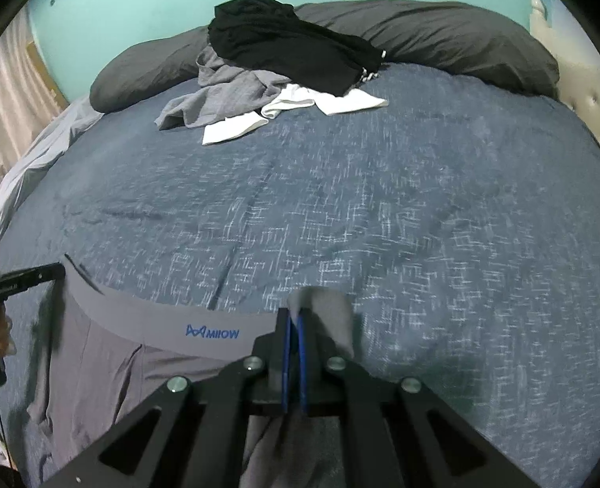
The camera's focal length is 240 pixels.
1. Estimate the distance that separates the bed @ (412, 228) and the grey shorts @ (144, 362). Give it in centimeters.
Approximately 24.5 cm.
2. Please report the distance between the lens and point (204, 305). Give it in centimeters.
It's 17.5 cm away.
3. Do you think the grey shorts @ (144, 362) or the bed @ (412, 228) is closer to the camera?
I'd say the grey shorts.
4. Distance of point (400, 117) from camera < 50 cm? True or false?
true
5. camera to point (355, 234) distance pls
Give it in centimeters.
Roughly 19.5 cm.
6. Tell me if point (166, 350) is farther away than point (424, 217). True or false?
false
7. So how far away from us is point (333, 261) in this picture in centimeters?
That's 18.3 cm.
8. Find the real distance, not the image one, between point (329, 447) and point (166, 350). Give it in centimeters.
It comes to 13.1 cm.
